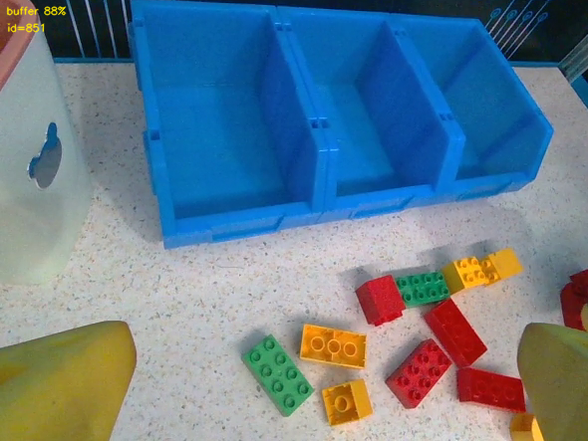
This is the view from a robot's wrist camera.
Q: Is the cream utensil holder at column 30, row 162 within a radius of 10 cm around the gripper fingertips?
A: No
